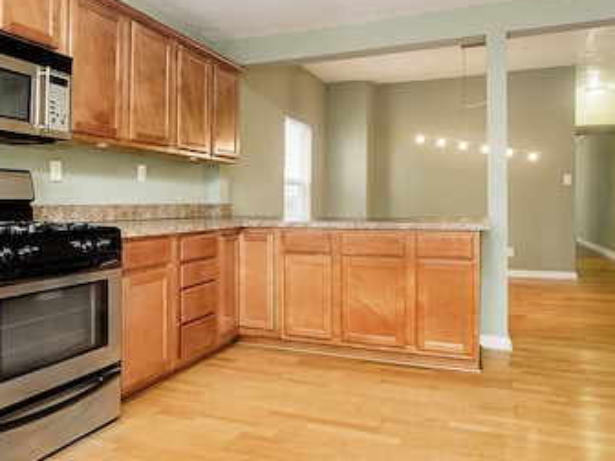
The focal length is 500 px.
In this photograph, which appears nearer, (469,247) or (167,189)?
(469,247)

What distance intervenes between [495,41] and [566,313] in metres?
2.62

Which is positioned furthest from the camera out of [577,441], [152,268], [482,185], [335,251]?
[482,185]

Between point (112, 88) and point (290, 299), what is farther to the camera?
point (290, 299)

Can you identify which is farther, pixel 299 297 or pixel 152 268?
pixel 299 297

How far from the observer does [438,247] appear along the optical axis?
320cm

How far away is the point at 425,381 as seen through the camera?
3023mm

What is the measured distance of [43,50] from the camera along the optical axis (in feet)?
7.31

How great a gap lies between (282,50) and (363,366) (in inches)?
101

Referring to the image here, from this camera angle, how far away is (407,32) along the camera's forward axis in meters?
3.74

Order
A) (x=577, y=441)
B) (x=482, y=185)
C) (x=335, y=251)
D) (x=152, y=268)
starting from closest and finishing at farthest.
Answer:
(x=577, y=441), (x=152, y=268), (x=335, y=251), (x=482, y=185)

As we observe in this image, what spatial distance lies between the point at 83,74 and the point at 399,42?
234cm

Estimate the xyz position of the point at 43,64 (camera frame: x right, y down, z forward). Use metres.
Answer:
(-1.25, -0.78, 2.24)

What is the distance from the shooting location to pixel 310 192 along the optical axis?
6.47 meters

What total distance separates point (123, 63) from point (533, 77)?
220 inches

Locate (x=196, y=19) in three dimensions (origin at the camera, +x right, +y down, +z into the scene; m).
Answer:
(-0.87, -1.65, 3.75)

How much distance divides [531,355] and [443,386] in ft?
3.04

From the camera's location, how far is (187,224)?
3085 millimetres

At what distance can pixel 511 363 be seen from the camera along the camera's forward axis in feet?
11.0

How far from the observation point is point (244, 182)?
458 cm

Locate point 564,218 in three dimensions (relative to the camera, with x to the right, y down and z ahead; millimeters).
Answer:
(3270, -171, 6596)

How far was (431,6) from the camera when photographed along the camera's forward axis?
11.7 feet

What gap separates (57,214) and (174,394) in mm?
1206
